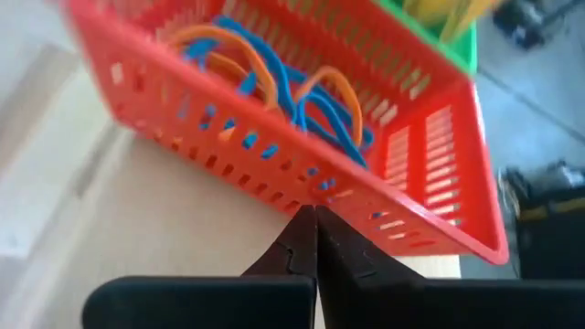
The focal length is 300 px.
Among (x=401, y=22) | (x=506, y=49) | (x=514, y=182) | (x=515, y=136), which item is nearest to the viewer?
(x=401, y=22)

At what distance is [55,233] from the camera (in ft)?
0.709

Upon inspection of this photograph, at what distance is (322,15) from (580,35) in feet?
18.927

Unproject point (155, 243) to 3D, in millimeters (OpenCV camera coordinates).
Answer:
(-112, 64, 243)

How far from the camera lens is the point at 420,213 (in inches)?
7.34

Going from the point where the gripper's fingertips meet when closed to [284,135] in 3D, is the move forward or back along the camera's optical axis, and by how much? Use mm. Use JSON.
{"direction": "forward", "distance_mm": 59}

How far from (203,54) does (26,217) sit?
0.186 m

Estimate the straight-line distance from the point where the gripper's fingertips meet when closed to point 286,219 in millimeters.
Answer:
198

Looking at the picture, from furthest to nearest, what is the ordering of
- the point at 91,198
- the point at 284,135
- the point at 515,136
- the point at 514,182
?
the point at 515,136
the point at 514,182
the point at 91,198
the point at 284,135

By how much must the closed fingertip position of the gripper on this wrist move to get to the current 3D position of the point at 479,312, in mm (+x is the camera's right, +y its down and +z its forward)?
(11, -1, -75)

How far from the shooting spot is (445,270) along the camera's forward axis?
372 mm

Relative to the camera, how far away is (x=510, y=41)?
10.470ft

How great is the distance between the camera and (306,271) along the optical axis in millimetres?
61

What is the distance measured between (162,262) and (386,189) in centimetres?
18.5

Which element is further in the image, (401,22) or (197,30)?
(401,22)

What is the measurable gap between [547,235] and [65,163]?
88.18 inches

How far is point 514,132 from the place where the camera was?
95.76 inches

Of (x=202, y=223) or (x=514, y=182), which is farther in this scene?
(x=514, y=182)

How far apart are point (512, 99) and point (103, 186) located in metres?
3.319

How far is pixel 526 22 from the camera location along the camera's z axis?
318.4 cm

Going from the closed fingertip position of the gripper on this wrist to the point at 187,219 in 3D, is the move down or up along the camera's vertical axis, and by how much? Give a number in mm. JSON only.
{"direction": "down", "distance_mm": 29}

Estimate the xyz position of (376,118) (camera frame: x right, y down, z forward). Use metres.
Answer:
(0.109, -0.062, 0.380)

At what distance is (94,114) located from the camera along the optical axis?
0.259 metres

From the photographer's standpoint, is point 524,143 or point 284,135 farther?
point 524,143

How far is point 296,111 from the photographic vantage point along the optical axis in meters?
0.267

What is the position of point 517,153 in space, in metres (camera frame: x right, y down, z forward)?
(1.802, -0.097, 2.329)

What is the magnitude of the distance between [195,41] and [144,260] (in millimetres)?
191
